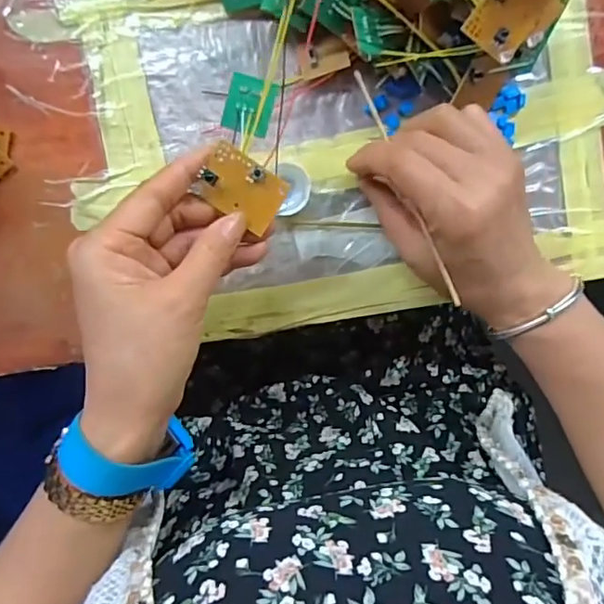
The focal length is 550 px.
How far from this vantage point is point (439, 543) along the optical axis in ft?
0.737

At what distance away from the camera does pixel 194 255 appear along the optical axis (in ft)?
0.844

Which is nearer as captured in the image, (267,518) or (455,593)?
(455,593)

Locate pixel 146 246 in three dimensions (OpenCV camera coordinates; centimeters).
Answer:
(-7.5, -2.6, 26.6)

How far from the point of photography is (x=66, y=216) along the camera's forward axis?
33.5 centimetres

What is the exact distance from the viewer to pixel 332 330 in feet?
1.405

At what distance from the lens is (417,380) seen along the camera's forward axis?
0.417 m

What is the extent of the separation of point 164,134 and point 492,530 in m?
0.275

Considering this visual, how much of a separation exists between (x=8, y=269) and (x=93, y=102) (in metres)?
0.113

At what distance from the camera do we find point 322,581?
21.1 cm

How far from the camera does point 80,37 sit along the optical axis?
33.2cm

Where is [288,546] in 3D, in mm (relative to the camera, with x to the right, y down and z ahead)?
(-6, 101, 226)

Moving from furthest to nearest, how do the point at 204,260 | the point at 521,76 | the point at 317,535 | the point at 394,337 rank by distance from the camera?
the point at 394,337 > the point at 521,76 > the point at 204,260 > the point at 317,535

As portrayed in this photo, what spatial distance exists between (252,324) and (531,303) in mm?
163

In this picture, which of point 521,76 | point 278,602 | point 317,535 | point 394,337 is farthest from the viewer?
point 394,337

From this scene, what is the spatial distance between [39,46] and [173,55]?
7.9cm

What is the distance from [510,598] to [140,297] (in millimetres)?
191

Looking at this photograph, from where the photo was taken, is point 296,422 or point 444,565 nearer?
point 444,565

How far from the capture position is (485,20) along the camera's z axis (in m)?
0.297

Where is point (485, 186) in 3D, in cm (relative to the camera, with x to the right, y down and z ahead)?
(9.0, -5.7, 27.5)

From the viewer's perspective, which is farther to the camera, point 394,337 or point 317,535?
point 394,337

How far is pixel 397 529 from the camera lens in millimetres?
232

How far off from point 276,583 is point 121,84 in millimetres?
286
